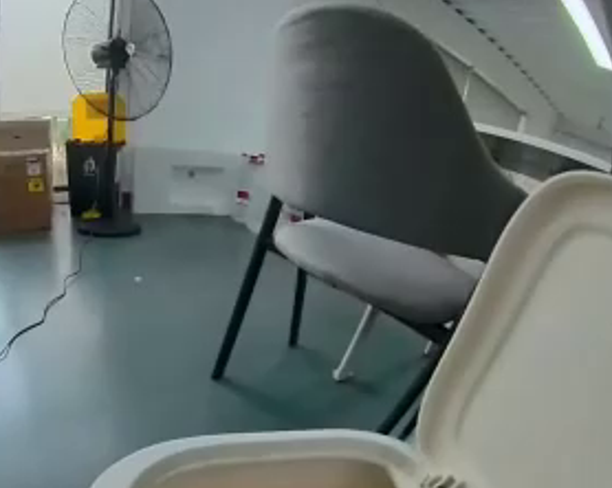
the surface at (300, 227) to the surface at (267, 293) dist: 79.0 cm
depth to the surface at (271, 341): 112.2 cm
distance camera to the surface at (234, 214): 286.5 cm
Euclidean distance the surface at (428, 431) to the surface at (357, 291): 35.8 cm
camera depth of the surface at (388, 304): 57.8 cm
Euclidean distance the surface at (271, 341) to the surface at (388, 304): 64.2 cm
